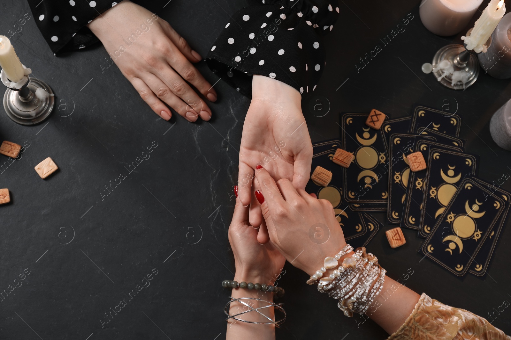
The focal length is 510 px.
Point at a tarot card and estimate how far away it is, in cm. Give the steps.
Location: (463, 227)
Edge pixels: (442, 265), (485, 188)
Size in pixels = sqrt((485 - 442)**2 + (265 - 188)**2) = 88 px
Real size ~ 11.8 cm
Distance from the camera = focal length * real size / size in pixels = 510 * 11.8 / 88 = 68.4 cm
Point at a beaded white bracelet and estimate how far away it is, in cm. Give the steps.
Location: (354, 282)
Edge pixels: (334, 298), (377, 262)
Size in pixels = sqrt((377 - 334)**2 + (298 - 262)**2) = 56 px
Real size ~ 6.5 cm
Distance from the camera = focal length * real size / size in pixels = 510 * 6.5 / 56 = 59.2 cm
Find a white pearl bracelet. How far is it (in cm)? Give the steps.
Location: (330, 265)
Edge pixels: (307, 284), (351, 246)
Size in pixels = sqrt((351 - 307)**2 + (284 - 246)**2) = 58 px
Real size ~ 6.6 cm
Distance from the camera = focal length * real size / size in pixels = 510 * 6.6 / 58 = 58.0 cm
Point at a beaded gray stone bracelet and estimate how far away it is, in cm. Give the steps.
Location: (254, 287)
Edge pixels: (222, 282), (285, 291)
Size in pixels = sqrt((285 - 222)**2 + (291 - 282)**2) = 64 px
Real size ~ 7.7 cm
Distance from the camera = focal length * real size / size in pixels = 510 * 7.7 / 64 = 61.4 cm
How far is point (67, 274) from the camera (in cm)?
63.2
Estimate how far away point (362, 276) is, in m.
0.592
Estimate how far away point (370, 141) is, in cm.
69.5
